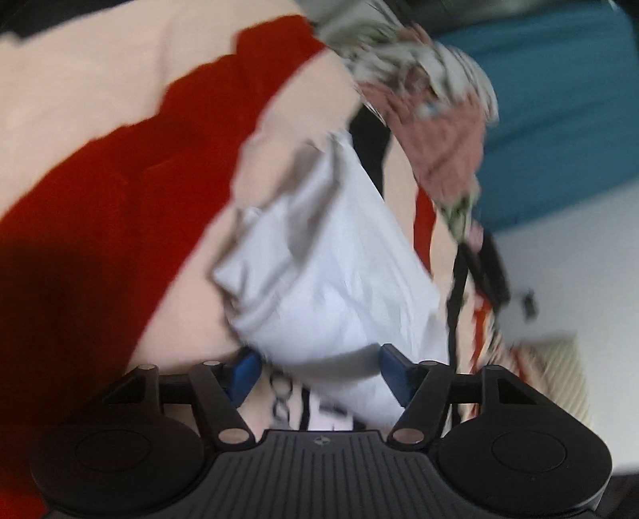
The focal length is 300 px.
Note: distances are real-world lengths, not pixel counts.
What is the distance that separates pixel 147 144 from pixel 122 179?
0.095 feet

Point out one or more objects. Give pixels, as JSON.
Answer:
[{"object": "white garment", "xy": [344, 280]}]

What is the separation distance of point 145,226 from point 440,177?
1.18m

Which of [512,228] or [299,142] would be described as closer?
[299,142]

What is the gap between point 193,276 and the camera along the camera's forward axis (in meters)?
0.13

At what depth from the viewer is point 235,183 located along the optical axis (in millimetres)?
174

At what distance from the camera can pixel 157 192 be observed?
5.00 inches

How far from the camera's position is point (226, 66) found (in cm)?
19.5

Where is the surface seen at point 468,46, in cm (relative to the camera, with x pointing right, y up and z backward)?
(72.5, 115.1, -99.4)

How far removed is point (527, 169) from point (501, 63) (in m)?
0.73

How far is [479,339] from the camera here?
2.335 feet

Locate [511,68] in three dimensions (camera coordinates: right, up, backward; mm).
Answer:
(992, 1104, -1015)

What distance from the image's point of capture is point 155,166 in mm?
129

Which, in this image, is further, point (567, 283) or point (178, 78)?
point (567, 283)

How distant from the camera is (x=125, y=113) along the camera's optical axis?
0.12 metres

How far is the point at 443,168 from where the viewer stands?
1.04 meters

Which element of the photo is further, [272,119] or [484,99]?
[484,99]

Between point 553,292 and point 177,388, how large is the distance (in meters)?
2.01
